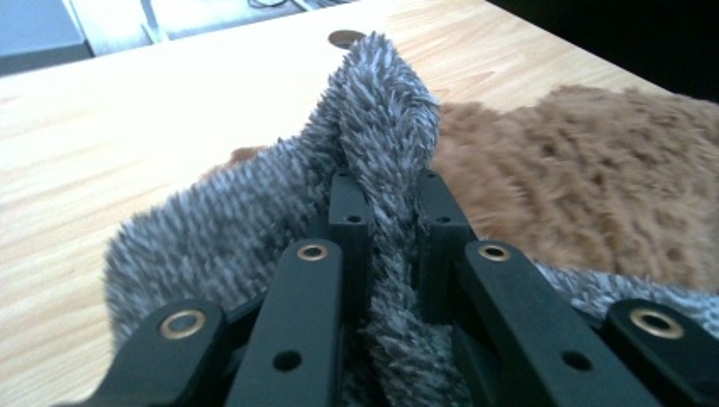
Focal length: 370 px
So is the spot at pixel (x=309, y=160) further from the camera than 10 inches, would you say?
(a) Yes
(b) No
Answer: (b)
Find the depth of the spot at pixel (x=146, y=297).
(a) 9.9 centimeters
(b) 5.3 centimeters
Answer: (a)
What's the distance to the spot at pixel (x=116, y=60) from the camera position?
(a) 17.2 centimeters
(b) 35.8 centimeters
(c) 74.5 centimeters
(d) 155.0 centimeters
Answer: (b)
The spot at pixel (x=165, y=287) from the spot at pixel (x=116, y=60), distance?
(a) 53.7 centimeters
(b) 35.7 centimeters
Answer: (b)
